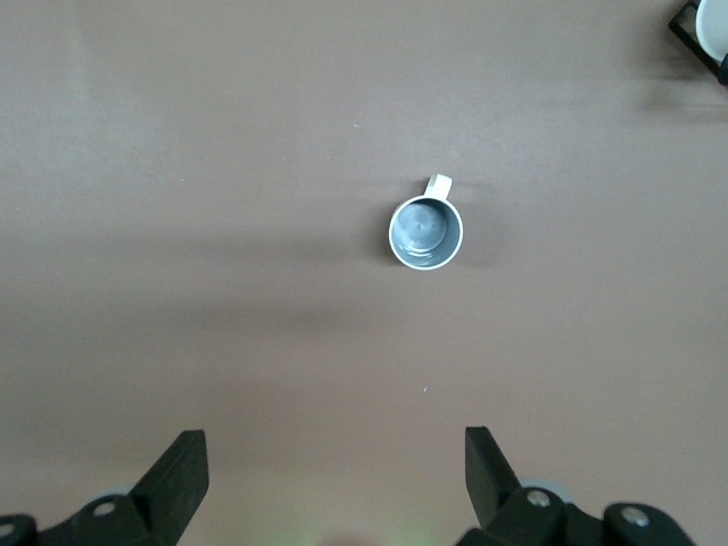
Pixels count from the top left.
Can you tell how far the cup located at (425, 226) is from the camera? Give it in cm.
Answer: 57.3
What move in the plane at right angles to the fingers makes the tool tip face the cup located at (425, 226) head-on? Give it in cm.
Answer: right by 9.2 / up by 7.4
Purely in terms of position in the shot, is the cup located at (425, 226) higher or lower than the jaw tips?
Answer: higher
